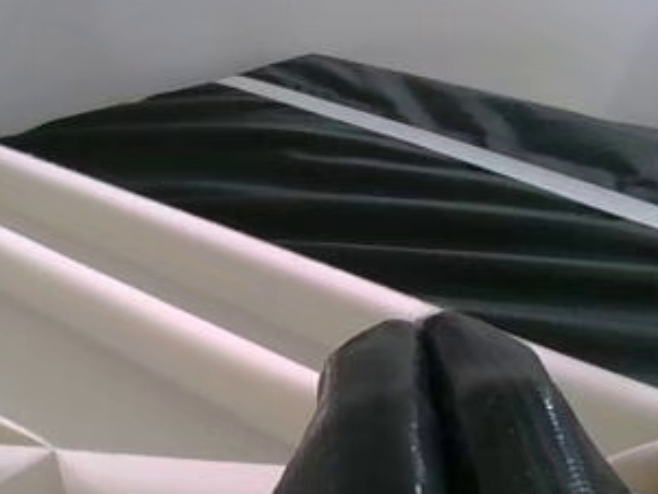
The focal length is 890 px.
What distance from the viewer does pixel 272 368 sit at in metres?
0.271

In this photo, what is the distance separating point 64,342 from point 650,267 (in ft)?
0.831

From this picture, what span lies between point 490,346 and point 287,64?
0.604 metres

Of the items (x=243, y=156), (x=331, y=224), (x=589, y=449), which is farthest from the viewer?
(x=243, y=156)

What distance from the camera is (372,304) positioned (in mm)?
298

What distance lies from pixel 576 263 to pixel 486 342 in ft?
1.071

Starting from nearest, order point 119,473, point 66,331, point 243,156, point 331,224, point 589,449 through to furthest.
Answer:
point 589,449 < point 119,473 < point 66,331 < point 331,224 < point 243,156

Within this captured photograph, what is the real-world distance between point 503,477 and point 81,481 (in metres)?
0.199

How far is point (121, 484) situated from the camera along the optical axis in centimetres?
23.7

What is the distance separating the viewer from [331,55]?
2.425 feet

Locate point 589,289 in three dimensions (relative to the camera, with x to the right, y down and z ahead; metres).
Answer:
(0.113, 0.020, 0.375)

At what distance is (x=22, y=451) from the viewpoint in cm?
23.9

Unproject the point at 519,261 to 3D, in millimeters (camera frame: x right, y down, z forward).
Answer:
(86, 8, 396)

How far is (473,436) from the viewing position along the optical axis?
0.068 m

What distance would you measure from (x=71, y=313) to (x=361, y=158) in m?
0.220

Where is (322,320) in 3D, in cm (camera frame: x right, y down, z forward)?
(-0.3, 2.7, 30.5)

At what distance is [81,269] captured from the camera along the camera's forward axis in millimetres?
326

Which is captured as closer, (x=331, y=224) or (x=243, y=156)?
(x=331, y=224)

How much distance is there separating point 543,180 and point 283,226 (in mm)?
150

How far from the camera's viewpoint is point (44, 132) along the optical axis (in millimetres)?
530

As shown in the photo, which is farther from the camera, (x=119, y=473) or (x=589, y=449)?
(x=119, y=473)

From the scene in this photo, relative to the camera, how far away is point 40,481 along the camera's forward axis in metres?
0.234

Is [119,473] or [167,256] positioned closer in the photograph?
[119,473]
